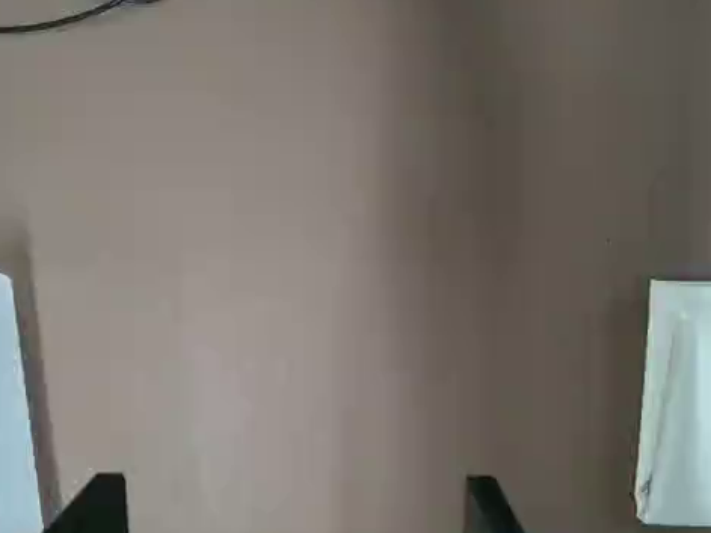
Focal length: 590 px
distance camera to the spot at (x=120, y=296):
58.1 centimetres.
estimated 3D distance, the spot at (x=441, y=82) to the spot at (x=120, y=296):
38.4 centimetres.
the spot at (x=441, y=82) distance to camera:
58.3 centimetres.
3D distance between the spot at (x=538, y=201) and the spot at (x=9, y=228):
53.0 centimetres.
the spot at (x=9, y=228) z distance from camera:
57.5 centimetres.
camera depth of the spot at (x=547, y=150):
58.9 centimetres.
